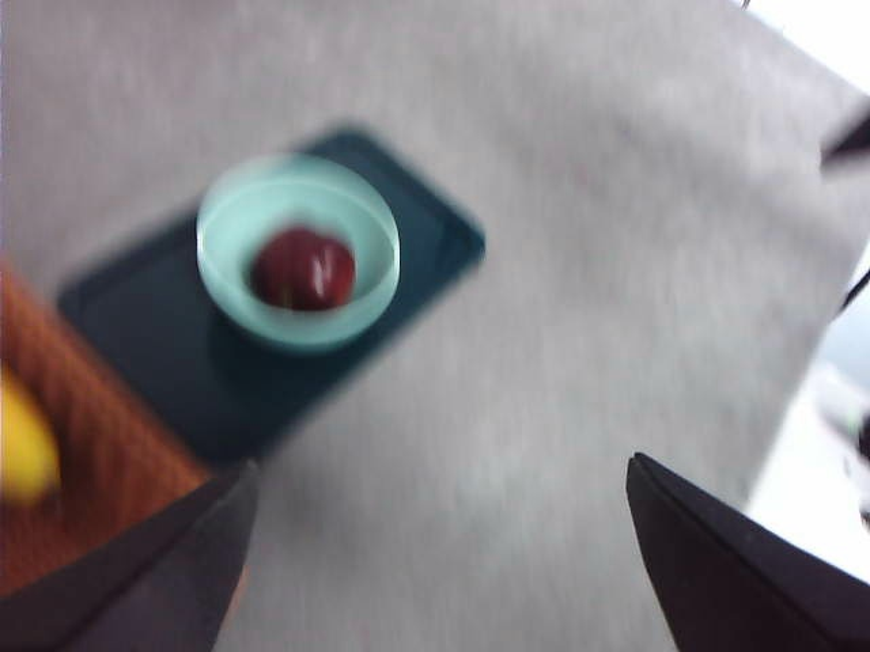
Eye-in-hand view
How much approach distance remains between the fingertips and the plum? 10.4 inches
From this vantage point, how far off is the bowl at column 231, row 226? 15.7 inches
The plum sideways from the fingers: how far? left by 3.5 inches
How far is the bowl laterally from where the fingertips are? left by 5.5 inches
